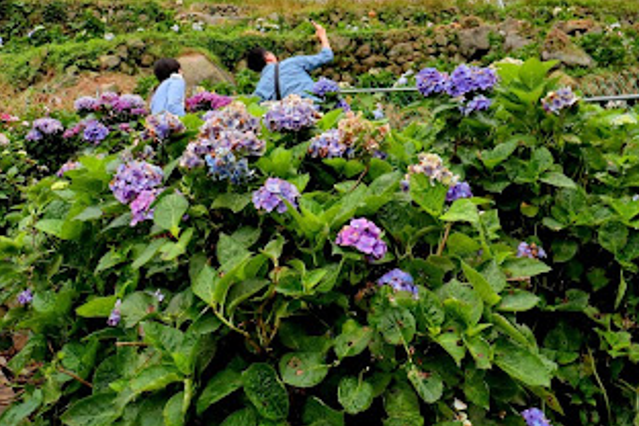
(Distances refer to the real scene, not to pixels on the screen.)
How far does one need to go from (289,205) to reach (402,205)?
0.91 feet

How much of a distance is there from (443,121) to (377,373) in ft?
3.55

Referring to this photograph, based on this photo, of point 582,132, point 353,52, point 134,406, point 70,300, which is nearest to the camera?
point 134,406

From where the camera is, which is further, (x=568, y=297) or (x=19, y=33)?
(x=19, y=33)

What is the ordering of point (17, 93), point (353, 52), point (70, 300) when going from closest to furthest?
point (70, 300), point (17, 93), point (353, 52)

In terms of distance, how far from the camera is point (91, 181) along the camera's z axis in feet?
5.65

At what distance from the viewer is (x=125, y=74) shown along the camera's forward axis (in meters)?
9.96

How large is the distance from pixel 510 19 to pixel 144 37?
6.50m

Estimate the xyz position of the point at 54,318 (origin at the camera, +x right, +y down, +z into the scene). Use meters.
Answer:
(-0.75, 0.29, 1.80)

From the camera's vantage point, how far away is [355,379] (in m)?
1.24

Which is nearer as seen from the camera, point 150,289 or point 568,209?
point 150,289

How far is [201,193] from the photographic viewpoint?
4.90 feet

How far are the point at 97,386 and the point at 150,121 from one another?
700 millimetres

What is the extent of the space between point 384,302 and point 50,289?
3.72 ft

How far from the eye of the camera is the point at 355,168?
1.61 m

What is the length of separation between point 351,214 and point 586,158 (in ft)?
3.55

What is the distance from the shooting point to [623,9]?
1312 cm

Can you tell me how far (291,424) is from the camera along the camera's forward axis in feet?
4.11

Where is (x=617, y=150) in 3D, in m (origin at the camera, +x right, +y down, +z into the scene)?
(1.02, -0.22, 2.24)

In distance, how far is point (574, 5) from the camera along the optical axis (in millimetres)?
13135

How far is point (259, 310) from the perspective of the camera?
1270 millimetres

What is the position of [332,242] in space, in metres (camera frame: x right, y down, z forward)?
(0.02, 0.06, 1.32)

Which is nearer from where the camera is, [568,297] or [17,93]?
[568,297]
